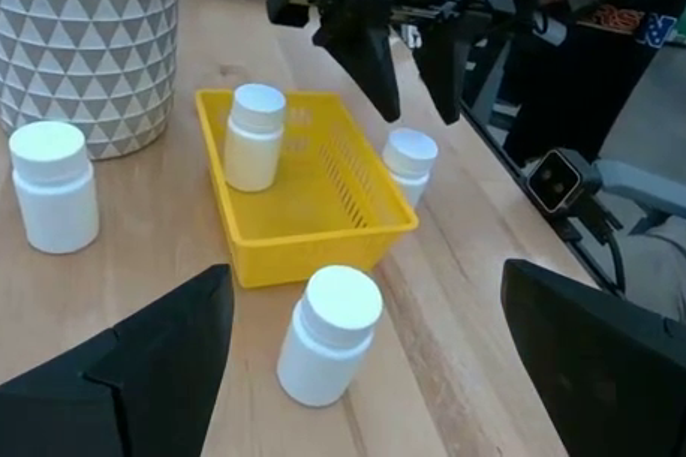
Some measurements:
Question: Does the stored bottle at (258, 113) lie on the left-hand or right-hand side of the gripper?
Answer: Left.

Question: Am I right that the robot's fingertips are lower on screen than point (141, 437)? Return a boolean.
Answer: False.

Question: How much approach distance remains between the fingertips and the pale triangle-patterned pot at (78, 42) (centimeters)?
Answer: Still 21.0 cm.

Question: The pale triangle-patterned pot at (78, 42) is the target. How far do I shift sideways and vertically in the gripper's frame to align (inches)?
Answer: The gripper should go 6.2 in to the left and 1.6 in up.

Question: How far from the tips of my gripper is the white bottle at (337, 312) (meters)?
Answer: Approximately 0.112 m.

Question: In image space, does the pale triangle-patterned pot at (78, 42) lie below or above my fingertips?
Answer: In the image, the pale triangle-patterned pot at (78, 42) is above the fingertips.

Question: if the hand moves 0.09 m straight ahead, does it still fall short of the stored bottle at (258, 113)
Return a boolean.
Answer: true

